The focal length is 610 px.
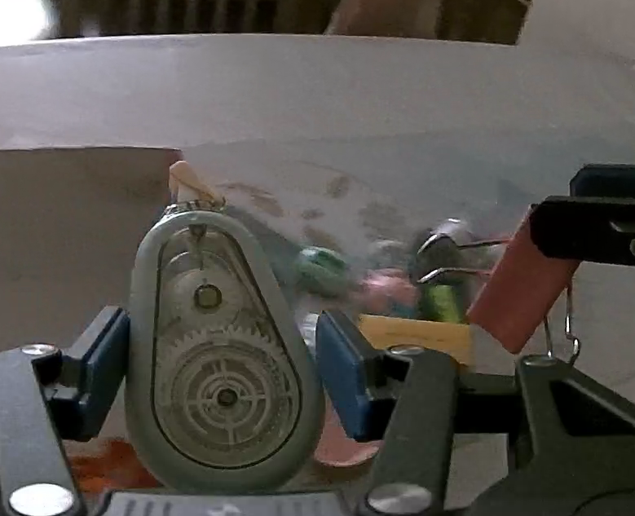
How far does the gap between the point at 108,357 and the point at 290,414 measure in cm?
4.2

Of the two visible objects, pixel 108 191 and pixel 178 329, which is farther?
pixel 108 191

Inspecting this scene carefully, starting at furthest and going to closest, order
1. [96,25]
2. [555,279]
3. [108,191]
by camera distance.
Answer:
[96,25] > [108,191] > [555,279]

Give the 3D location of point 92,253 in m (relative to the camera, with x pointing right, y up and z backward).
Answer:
(-0.139, 0.001, -0.361)

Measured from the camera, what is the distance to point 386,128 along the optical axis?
0.57m

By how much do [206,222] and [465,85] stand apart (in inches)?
22.27

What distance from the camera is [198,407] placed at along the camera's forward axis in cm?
13.2

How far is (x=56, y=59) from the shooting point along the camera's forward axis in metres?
0.53

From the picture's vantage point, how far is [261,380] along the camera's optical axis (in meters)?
0.14

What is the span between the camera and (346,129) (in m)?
0.55

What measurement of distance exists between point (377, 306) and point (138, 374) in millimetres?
278

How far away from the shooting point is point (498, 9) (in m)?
2.88

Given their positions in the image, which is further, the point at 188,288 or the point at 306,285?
the point at 306,285

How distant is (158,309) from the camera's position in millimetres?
146

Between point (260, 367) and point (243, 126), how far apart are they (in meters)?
0.41

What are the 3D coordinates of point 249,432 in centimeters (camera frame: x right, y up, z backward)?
(-1.4, -3.9, -13.1)

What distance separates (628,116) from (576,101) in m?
0.09

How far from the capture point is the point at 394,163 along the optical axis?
21.00 inches

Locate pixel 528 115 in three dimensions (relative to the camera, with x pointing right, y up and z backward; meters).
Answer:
(0.241, 0.152, -0.644)

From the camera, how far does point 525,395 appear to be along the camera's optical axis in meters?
0.09

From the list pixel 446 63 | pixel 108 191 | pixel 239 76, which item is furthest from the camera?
pixel 446 63

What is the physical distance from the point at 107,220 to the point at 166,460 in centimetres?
24.6

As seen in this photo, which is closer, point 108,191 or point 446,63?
point 108,191
